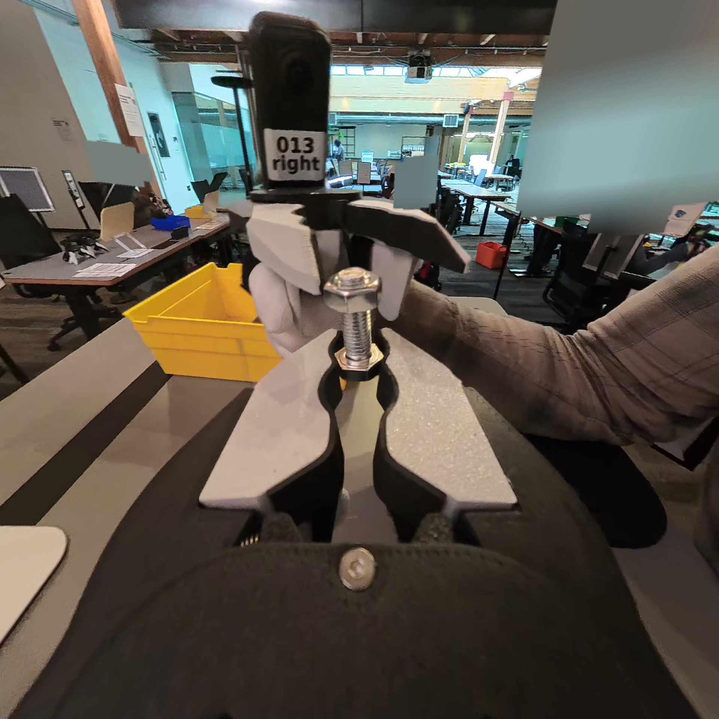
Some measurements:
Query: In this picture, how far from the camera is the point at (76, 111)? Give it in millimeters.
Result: 4709 mm
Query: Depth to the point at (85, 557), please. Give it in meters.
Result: 0.244 m
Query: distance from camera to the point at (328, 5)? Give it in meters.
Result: 2.976 m
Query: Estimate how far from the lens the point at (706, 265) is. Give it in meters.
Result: 0.234 m
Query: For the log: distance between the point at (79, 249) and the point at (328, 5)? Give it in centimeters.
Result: 330.3 cm
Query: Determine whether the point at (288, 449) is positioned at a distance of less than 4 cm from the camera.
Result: nope
